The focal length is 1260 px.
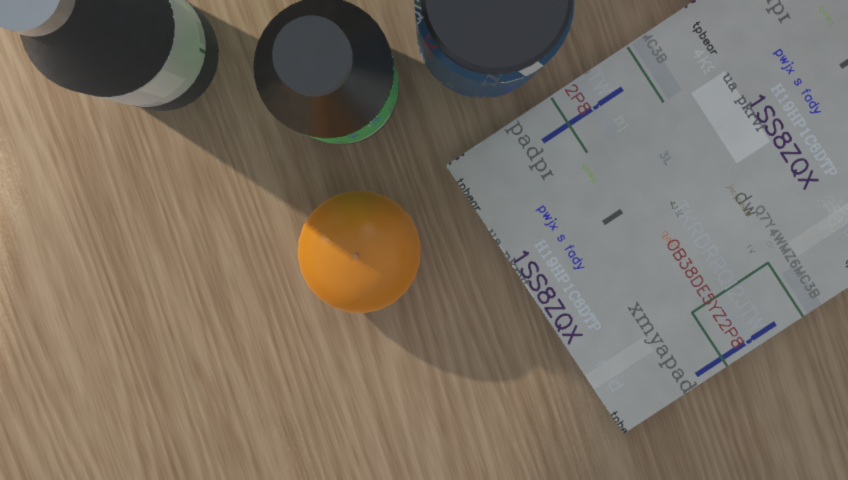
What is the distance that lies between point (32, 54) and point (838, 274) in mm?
410

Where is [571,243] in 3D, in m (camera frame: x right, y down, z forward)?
(0.076, 0.002, 0.651)

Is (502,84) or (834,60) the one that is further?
(834,60)

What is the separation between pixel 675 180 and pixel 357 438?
0.703ft

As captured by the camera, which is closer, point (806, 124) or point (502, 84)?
point (502, 84)

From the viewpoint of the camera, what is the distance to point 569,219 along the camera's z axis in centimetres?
65.1

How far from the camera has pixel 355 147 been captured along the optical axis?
0.66 m

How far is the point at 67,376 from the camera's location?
665 mm

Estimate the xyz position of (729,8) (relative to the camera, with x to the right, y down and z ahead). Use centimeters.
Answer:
(15.6, -11.9, 64.5)

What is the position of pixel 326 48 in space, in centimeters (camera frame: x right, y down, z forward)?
(-3.7, -7.3, 48.1)

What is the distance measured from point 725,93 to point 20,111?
36.6cm

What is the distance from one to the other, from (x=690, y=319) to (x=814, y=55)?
0.15m

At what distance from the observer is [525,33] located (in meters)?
0.52

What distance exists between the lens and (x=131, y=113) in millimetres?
658

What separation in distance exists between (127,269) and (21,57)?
123 millimetres

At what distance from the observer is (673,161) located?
0.65m

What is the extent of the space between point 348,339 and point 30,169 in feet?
0.62

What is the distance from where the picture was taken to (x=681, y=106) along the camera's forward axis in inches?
25.50

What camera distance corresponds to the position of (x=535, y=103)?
2.157 ft

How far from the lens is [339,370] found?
665mm

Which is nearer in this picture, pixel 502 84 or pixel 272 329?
pixel 502 84
